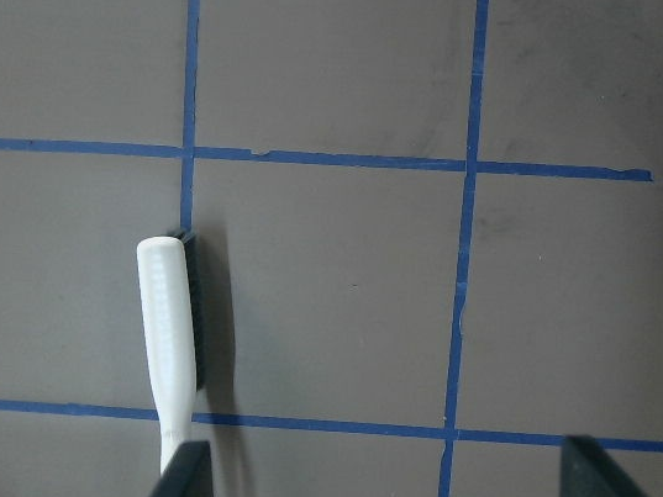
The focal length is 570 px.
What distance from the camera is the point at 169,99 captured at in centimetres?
49.2

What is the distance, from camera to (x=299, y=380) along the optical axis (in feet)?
1.69

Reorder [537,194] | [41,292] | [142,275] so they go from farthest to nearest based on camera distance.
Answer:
[41,292]
[537,194]
[142,275]

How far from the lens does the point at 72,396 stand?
20.80 inches

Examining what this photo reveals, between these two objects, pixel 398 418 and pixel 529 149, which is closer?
pixel 529 149

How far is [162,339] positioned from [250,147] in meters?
0.18

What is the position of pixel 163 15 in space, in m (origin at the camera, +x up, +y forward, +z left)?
(0.198, 0.483, 0.142)

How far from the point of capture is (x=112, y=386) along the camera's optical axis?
20.67 inches

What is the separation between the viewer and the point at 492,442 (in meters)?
0.51

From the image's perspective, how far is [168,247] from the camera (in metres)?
0.45

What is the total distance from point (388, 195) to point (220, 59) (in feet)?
0.60

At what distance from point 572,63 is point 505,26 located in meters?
0.06

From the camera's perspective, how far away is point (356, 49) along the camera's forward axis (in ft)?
1.57

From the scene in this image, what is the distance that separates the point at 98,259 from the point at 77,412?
0.472 feet

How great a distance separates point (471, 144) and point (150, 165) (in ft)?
0.91

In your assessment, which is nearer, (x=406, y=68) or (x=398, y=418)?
(x=406, y=68)

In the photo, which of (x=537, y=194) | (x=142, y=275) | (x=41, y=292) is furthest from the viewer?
(x=41, y=292)

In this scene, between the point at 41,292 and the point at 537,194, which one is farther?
the point at 41,292

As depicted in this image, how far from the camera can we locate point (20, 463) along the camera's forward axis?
538mm

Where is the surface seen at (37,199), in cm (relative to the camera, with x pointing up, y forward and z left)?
(4.4, 50.9, 25.9)

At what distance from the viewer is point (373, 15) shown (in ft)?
1.56

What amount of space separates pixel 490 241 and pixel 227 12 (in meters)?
0.30

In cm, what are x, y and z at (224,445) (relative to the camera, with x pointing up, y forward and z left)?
(-18.0, 52.5, 9.8)
